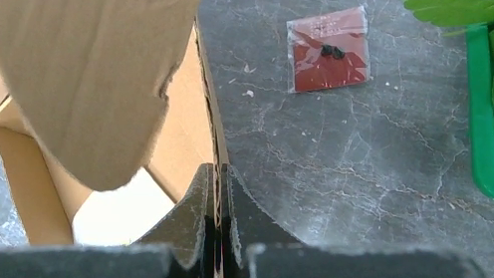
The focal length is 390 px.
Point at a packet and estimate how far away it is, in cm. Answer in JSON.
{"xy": [328, 50], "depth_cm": 33.2}
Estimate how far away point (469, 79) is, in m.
0.232
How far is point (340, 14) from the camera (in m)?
0.338
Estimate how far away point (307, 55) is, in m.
0.341
